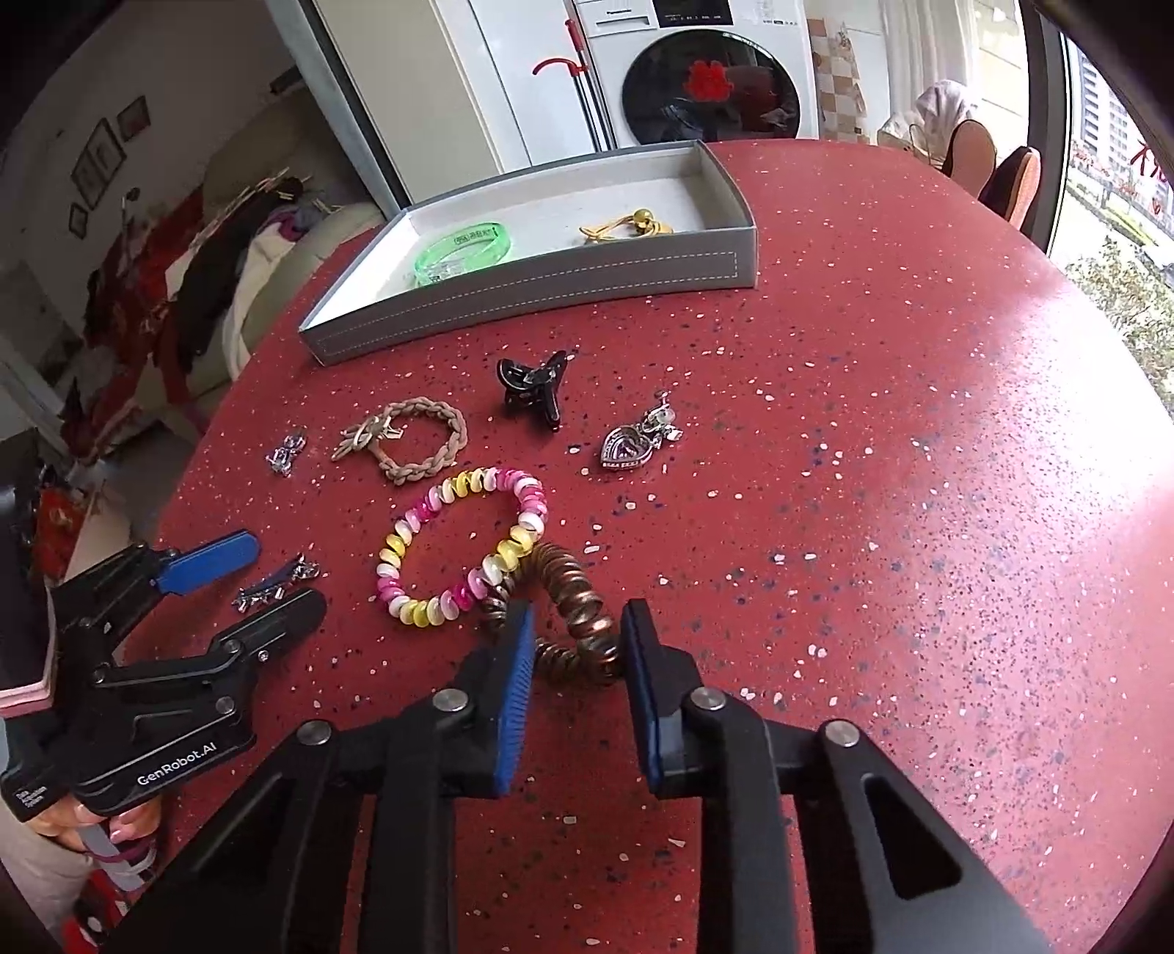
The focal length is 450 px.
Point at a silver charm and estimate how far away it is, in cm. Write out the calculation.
Location: (629, 445)
Edge pixels: (604, 468), (673, 411)
Size in the image = sqrt((673 - 604)**2 + (468 - 411)**2) = 89 px
True size ~ 3.4 cm
Distance = focal length * true size / size in the image = 450 * 3.4 / 89 = 17.2 cm
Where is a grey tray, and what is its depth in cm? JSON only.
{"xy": [376, 306], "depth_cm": 23.3}
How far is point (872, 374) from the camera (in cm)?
15.9
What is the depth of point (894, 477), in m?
0.13
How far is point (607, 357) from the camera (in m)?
0.20
